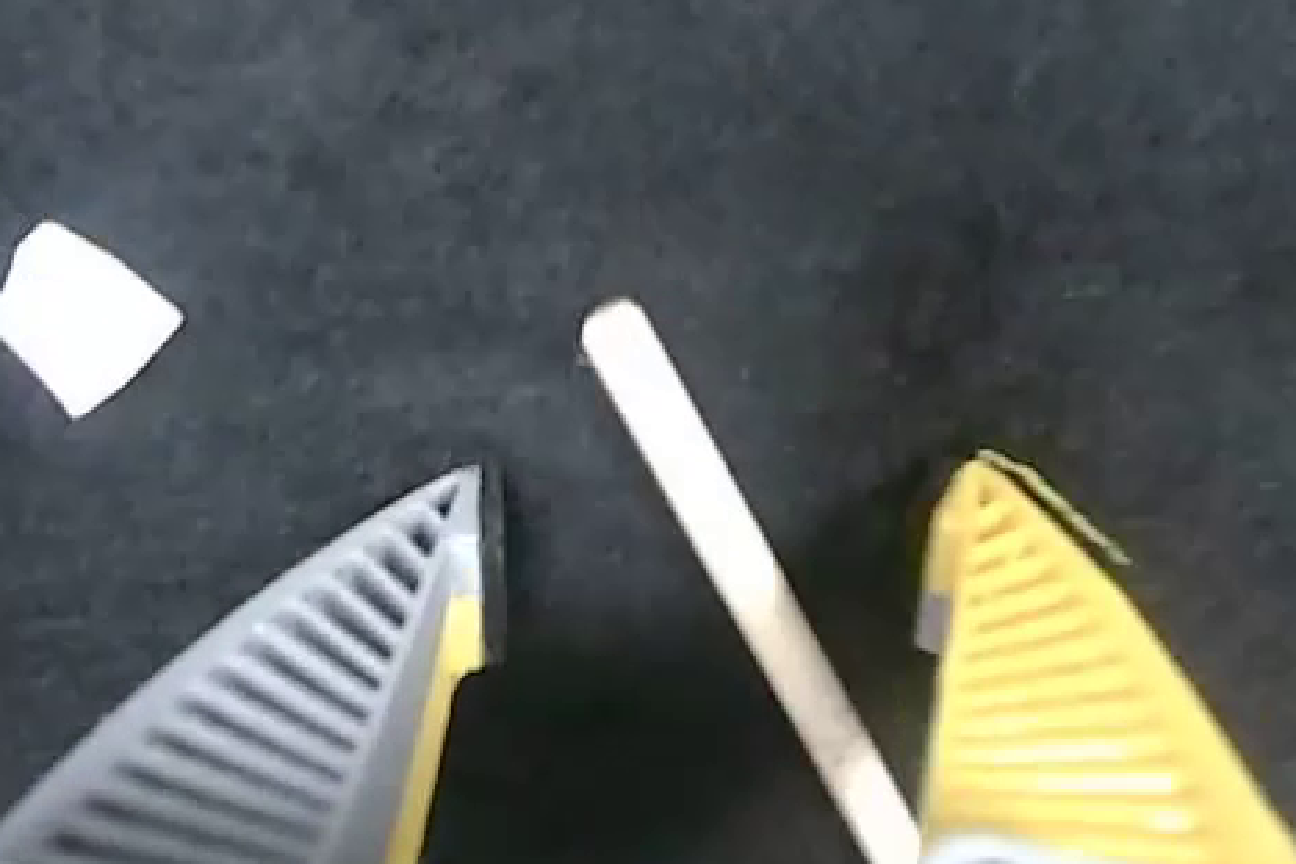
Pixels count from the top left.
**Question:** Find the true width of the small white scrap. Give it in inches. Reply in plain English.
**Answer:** The small white scrap: about 0.6 in.

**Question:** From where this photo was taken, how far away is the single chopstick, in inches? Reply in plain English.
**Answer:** 4.8 in from the camera.

